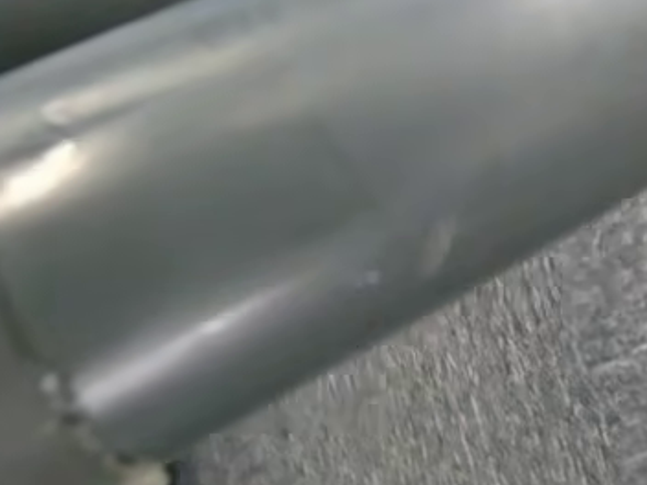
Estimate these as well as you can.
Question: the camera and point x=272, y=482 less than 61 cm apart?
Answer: no

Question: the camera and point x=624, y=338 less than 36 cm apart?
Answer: no

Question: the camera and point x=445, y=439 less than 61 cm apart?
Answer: no

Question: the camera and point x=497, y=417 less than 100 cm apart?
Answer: yes

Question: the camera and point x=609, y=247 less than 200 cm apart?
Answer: yes

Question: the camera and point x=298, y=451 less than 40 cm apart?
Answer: no

